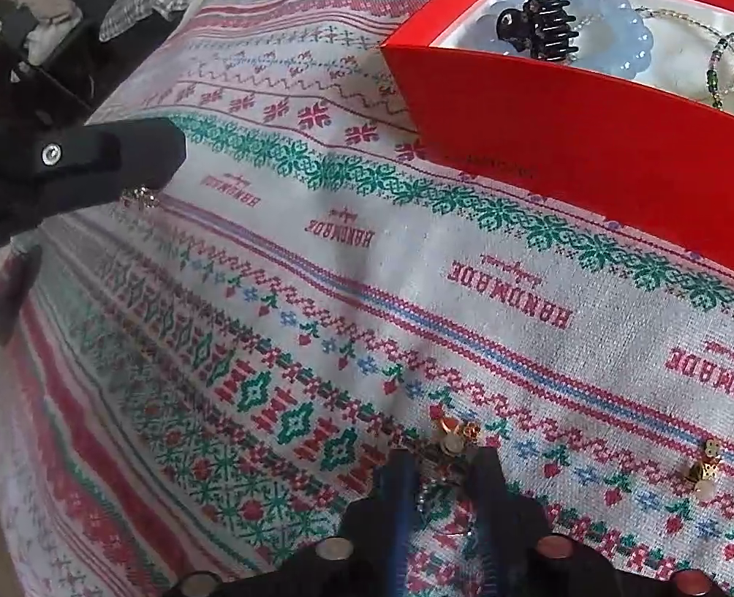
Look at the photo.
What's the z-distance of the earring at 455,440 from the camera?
116 millimeters
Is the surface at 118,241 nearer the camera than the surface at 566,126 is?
no
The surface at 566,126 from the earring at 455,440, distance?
92 millimeters
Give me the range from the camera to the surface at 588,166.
114 millimeters
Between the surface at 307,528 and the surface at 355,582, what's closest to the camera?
the surface at 355,582
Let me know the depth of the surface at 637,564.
82 millimeters
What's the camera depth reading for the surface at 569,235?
126 millimeters
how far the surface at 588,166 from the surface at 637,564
110 millimeters
